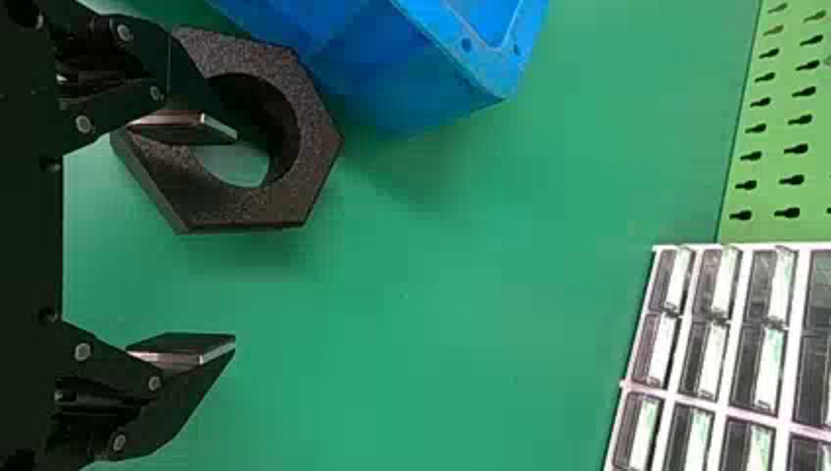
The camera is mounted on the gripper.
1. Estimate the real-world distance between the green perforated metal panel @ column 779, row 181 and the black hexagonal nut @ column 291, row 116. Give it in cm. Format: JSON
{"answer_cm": 66.1}
